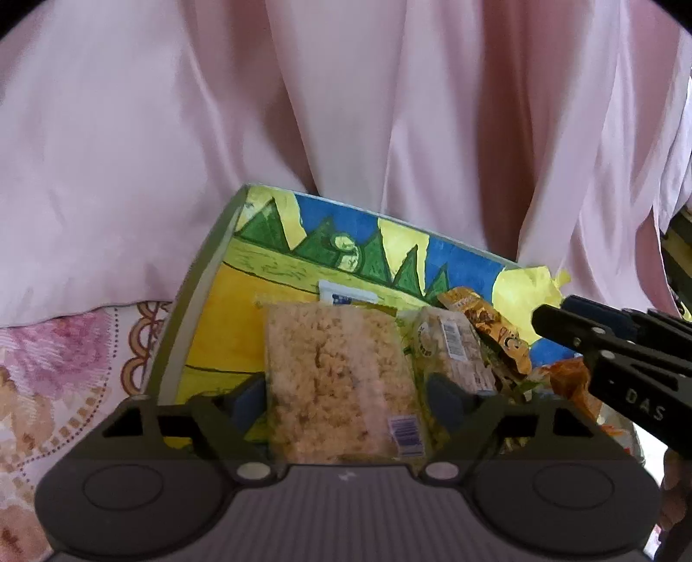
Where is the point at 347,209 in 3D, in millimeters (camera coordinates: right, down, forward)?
(-1, -80, 277)

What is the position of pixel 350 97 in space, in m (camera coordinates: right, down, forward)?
(0.002, -0.151, 0.204)

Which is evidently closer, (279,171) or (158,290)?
(158,290)

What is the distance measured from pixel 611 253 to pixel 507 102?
0.840 feet

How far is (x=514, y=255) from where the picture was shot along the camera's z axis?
1.093 feet

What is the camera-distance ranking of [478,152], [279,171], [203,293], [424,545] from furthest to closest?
[478,152] → [279,171] → [203,293] → [424,545]

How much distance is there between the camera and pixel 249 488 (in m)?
0.054

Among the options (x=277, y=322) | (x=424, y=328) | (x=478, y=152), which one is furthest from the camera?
(x=478, y=152)

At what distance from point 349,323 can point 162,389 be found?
0.327 ft

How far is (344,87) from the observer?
0.196 meters

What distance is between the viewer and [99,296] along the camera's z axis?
0.157m

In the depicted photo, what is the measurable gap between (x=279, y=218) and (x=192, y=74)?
6.72 inches

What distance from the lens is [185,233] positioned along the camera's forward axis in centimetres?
23.0

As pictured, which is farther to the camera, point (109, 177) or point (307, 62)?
point (109, 177)

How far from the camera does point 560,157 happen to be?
0.769 ft

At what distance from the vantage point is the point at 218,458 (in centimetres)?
6.2

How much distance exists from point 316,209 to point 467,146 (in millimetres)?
180

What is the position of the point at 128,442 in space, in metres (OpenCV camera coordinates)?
(-0.053, 0.034, 0.059)

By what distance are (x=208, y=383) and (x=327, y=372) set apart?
0.068 meters

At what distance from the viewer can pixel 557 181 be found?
0.253 m

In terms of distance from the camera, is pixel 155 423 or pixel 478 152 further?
pixel 478 152

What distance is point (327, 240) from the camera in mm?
272

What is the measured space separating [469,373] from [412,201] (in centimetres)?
18.1
